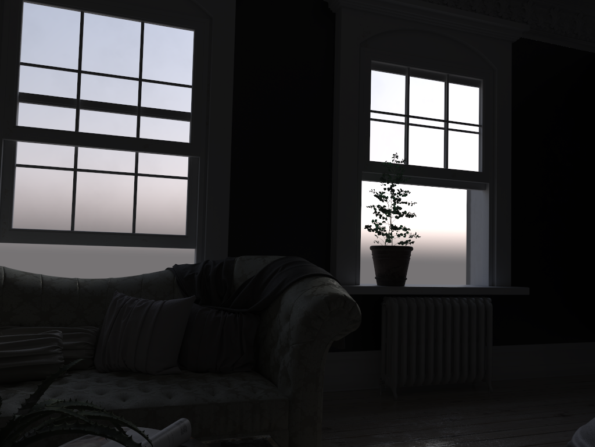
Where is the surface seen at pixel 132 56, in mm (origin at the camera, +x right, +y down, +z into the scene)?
(-1257, -1348, 3916)

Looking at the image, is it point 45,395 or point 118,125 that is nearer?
point 45,395

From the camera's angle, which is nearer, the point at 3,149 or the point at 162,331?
the point at 162,331

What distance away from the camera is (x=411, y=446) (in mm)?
3139

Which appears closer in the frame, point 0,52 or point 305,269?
point 305,269

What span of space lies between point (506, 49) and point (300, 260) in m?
3.39

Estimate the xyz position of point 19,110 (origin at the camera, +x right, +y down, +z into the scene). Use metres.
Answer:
(-1.96, -0.87, 3.64)

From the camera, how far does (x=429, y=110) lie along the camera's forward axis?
189 inches

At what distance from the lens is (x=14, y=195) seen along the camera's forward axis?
365 cm

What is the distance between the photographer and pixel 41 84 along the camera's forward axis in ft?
12.1

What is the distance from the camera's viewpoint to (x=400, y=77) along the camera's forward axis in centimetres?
471

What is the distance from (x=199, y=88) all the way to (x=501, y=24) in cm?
298

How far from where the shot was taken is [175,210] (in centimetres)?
403

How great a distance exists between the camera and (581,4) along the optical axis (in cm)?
547

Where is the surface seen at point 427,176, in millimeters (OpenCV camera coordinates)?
(1192, -529, 4729)

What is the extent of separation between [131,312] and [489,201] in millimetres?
3513

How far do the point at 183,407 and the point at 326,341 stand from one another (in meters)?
0.77

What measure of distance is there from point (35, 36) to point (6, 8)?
0.25 meters

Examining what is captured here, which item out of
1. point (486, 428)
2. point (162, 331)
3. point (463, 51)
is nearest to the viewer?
point (162, 331)

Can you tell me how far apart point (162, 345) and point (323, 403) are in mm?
1625

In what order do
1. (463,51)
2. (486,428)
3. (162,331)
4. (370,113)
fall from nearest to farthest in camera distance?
(162,331) → (486,428) → (370,113) → (463,51)

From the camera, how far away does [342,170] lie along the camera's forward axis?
4.41 meters

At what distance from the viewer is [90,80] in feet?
12.5
